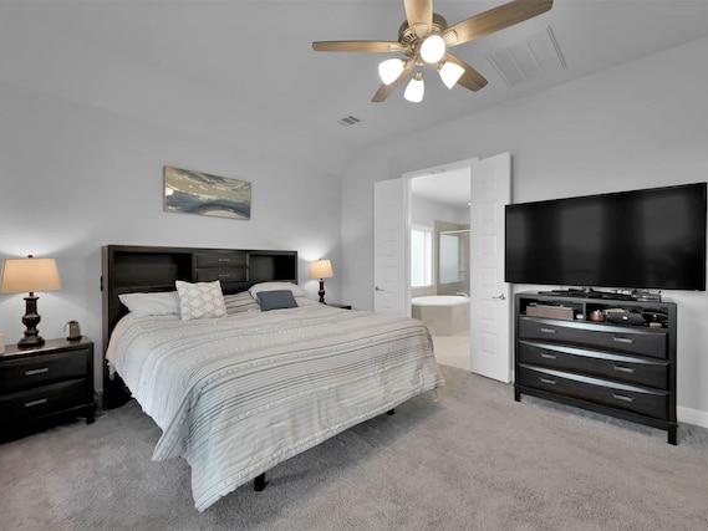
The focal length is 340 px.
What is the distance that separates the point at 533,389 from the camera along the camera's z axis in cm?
303

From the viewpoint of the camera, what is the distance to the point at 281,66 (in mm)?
2903

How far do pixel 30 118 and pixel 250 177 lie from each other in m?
2.05

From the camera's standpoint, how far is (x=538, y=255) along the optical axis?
3213mm

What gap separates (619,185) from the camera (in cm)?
306

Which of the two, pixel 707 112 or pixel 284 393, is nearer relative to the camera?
pixel 284 393

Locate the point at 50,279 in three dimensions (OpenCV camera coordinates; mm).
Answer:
(-2325, 105, 2547)

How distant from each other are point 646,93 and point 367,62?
237 centimetres

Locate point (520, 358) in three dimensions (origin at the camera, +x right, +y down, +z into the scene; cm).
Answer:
(151, 85, 311)

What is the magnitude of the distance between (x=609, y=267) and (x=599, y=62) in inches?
70.1

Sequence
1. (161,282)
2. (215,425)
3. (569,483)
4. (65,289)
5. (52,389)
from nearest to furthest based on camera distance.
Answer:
(215,425)
(569,483)
(52,389)
(65,289)
(161,282)

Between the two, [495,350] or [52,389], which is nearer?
[52,389]

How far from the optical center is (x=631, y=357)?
101 inches

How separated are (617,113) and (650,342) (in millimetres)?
1993

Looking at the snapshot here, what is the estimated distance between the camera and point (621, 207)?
278 centimetres

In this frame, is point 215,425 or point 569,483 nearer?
point 215,425

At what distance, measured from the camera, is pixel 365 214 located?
511 cm

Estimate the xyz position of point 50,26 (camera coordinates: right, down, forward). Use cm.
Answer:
(-212, -167, 233)

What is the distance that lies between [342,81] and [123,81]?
1927 mm

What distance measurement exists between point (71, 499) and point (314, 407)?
1352mm

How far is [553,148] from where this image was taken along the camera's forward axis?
3416mm

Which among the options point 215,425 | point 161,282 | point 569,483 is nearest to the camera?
point 215,425

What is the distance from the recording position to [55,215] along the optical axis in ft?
9.51
